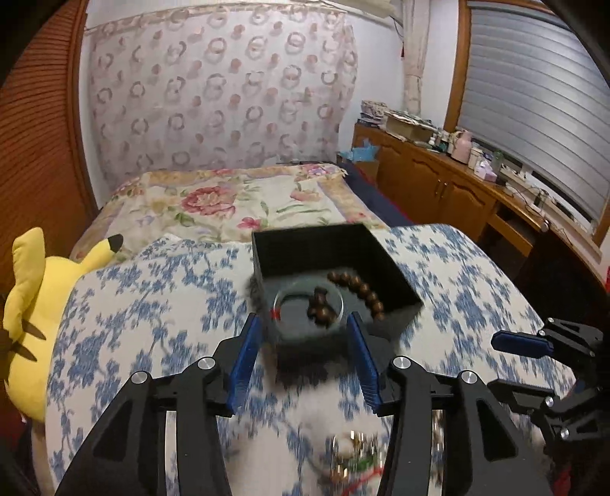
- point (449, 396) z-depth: 0.06 m.
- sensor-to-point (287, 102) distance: 1.65 m.
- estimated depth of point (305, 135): 1.89 m.
